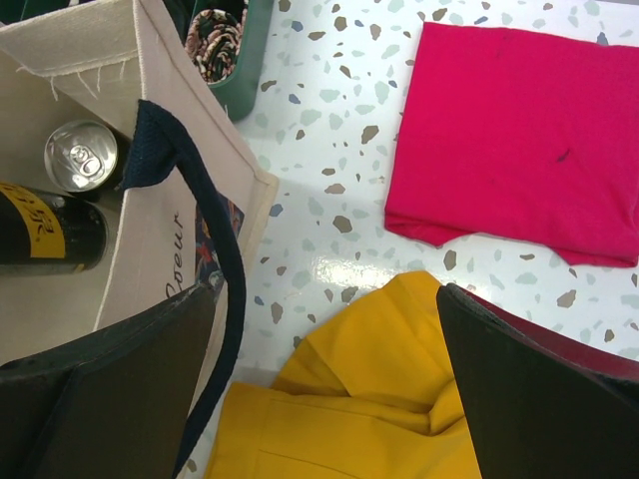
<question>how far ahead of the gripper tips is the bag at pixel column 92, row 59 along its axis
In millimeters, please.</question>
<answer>107 millimetres</answer>
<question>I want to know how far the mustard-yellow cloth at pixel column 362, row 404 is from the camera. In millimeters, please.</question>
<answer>331 millimetres</answer>
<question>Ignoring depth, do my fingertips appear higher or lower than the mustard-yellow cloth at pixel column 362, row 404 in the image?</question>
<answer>Higher</answer>
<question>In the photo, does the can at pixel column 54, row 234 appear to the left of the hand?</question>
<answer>Yes</answer>
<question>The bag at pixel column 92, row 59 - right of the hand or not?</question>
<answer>No</answer>
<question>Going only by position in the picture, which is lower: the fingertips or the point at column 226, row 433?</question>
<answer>The point at column 226, row 433</answer>
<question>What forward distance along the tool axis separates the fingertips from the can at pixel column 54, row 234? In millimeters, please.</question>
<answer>84 millimetres</answer>
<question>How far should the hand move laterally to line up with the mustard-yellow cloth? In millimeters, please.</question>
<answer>Right by 32 millimetres</answer>
